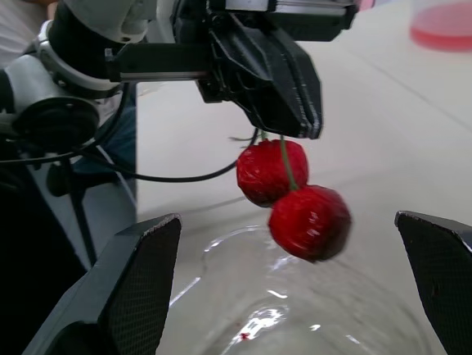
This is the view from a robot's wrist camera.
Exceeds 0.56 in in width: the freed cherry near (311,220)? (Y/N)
Y.
